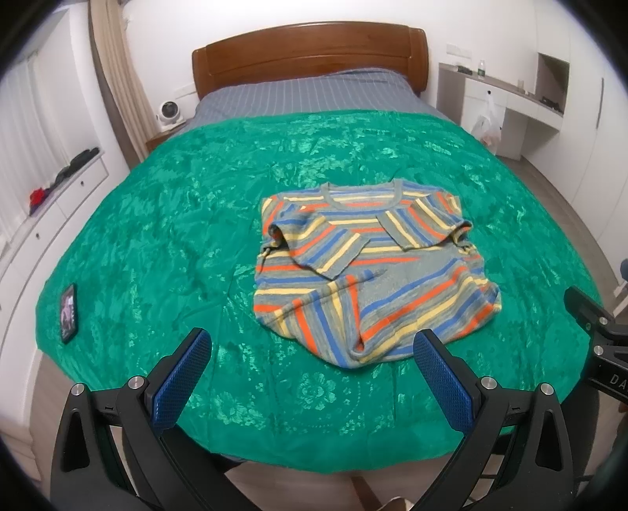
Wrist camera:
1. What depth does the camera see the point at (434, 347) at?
about 92 mm
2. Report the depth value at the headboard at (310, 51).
about 1275 mm
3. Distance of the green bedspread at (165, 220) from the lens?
about 502 mm
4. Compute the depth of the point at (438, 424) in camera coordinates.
about 209 mm
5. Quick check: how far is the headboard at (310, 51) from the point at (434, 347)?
about 1955 mm
